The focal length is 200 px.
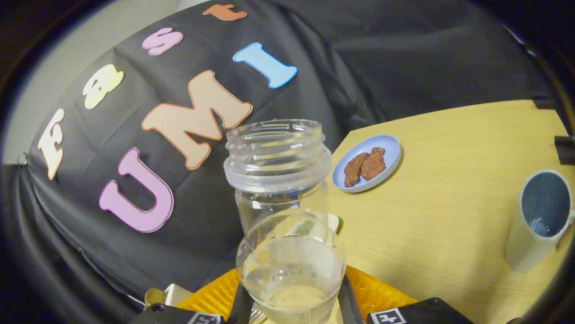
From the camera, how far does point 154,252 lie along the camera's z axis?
0.532 m

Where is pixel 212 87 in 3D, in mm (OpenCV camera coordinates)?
(-293, -344, 691)

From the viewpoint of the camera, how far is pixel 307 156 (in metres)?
0.077

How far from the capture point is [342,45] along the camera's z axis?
951 mm

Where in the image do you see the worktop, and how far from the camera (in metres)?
(437, 218), 0.252 metres

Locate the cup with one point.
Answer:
[540,219]

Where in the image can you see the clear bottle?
(287, 230)

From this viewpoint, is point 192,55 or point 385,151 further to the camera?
point 192,55

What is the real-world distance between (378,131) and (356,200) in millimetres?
374

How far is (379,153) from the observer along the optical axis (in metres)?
0.515

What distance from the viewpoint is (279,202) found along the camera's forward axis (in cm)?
7.8

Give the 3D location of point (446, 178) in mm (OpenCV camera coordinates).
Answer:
(321, 24, 307)

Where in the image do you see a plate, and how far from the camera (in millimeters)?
[366, 162], 515 millimeters

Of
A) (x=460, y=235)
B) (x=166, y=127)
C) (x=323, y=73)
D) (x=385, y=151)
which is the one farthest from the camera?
(x=323, y=73)

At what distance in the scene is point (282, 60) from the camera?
0.848 metres

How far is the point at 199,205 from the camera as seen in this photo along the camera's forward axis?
62.3 centimetres

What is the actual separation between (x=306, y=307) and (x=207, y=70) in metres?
0.887

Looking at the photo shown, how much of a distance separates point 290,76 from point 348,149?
479mm

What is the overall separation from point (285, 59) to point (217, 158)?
2.067ft

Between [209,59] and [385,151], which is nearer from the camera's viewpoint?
[385,151]

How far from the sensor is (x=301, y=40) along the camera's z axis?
0.933 meters
